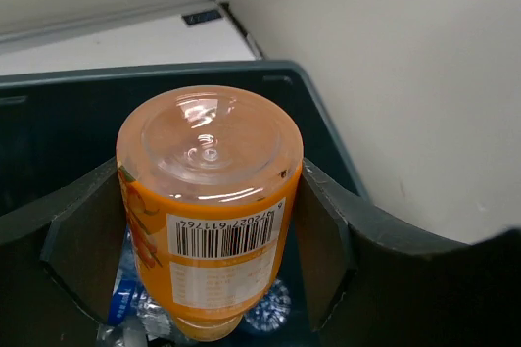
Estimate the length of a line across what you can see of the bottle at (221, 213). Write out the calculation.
Real size ~ 5.2 cm
Edges: (127, 213), (290, 213)
Size in pixels = 290 - 127 = 163 px
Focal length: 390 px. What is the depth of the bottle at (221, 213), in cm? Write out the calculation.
Distance from the camera = focal length * real size / size in pixels = 390 * 5.2 / 163 = 12.4 cm
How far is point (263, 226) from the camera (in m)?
0.116
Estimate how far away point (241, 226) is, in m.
0.111
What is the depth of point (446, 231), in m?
0.776
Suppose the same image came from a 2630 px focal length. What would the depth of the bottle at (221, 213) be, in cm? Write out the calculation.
Distance from the camera = focal length * real size / size in pixels = 2630 * 5.2 / 163 = 83.9 cm
